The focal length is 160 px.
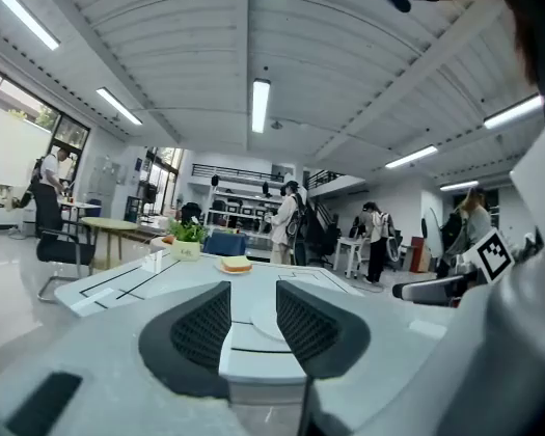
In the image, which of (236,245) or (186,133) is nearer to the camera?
(236,245)

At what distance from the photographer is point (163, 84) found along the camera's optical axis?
1.62m

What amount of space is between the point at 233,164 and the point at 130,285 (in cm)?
466.2

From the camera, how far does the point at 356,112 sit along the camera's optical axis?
7.083 ft

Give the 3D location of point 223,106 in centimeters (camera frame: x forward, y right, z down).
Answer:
(230.6, -83.2, -199.2)

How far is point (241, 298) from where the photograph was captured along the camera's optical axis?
15.28 inches

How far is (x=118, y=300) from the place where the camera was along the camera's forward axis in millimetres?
218

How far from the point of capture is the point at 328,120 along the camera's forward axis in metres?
2.53

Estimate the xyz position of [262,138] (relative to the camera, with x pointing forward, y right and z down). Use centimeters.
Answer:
(349.6, -22.2, -191.6)

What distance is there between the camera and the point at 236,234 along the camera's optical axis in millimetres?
2679

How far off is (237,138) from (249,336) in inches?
158.65

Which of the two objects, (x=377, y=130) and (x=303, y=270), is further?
(x=377, y=130)

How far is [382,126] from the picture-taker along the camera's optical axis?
2.30 m

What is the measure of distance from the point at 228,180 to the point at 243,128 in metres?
1.25

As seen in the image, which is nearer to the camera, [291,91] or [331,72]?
[331,72]

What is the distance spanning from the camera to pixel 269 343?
0.802 ft

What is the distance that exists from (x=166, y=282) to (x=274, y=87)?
258.1 centimetres

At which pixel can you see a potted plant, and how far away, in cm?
(187, 237), 60.4 cm
